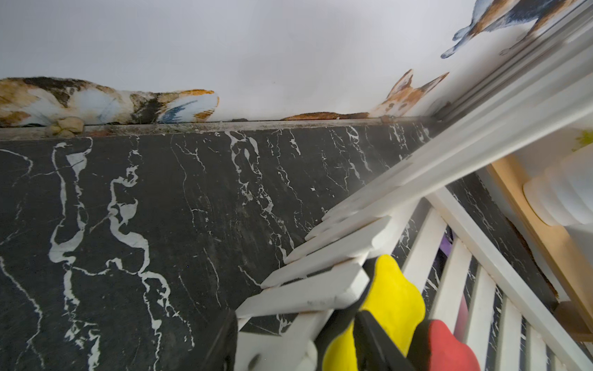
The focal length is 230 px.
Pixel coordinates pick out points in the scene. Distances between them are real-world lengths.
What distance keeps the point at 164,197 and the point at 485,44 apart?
593 mm

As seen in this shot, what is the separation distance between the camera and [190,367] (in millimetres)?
62

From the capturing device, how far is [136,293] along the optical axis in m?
0.192

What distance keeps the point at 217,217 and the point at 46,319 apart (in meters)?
0.137

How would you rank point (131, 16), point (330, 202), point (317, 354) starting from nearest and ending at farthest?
point (317, 354) → point (131, 16) → point (330, 202)

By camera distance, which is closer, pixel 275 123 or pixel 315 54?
pixel 315 54

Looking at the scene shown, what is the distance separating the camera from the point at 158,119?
276 millimetres

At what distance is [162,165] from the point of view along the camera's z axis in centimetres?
24.5

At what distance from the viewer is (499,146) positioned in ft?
0.323

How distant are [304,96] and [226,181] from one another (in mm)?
171

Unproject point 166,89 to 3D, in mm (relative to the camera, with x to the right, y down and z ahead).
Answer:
(-135, -94, 246)

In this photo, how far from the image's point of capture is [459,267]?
18.0 cm

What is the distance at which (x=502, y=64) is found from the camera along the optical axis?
54.3 centimetres

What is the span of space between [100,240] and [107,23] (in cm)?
15.9

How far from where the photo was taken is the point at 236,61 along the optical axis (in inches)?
9.92

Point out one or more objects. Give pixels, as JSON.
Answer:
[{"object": "end yellow eraser", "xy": [390, 297]}]

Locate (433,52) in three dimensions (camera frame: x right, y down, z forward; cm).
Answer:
(22.5, -20.4, 38.6)

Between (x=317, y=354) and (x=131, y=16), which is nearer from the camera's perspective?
(x=317, y=354)
